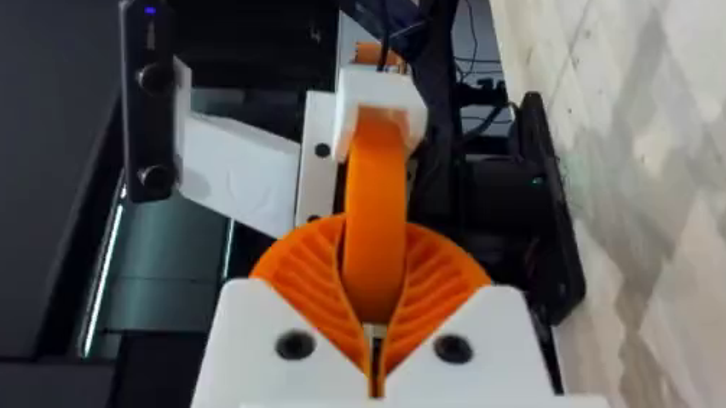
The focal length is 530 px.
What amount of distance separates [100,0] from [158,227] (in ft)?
4.582

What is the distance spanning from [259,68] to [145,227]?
3.860 feet

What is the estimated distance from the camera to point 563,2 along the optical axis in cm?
42.2

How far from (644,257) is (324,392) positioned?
0.261m

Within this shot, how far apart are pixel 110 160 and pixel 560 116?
284.7 centimetres

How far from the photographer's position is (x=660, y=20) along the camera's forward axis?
0.293 metres

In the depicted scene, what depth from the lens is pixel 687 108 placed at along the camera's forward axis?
0.876 feet

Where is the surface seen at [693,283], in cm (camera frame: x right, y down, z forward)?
(16.1, 3.9, 25.9)

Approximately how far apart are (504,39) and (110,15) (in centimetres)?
314.8

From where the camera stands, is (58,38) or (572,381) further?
(58,38)

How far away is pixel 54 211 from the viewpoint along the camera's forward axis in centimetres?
249.8

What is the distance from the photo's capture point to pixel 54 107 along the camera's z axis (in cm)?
275.2

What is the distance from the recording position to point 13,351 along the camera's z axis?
7.173ft

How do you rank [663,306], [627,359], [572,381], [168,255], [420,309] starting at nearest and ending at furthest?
[420,309], [663,306], [627,359], [572,381], [168,255]

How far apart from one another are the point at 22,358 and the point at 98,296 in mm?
580

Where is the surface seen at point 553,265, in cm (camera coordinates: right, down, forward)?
(14.2, 4.6, 39.5)

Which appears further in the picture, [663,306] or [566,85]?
[566,85]

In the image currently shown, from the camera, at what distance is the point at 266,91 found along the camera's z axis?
133.64 inches

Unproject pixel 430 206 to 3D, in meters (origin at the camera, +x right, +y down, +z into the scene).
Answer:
(0.050, 0.002, 0.392)

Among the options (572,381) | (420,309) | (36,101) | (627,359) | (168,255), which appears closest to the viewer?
(420,309)

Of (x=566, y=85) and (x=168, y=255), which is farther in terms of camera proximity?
(x=168, y=255)

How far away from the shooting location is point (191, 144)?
12.58 inches

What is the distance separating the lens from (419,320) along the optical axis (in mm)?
122
